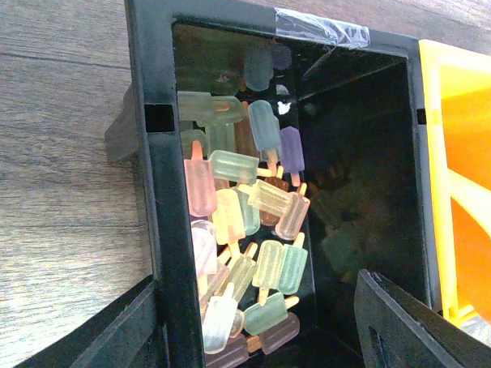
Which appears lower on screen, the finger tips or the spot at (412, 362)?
The spot at (412, 362) is lower in the image.

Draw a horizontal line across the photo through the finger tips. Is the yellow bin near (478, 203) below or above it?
In the photo, the yellow bin near (478, 203) is above the finger tips.

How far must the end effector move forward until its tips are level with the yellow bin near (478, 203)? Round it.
3 inches more.

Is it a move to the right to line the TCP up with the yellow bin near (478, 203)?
Yes

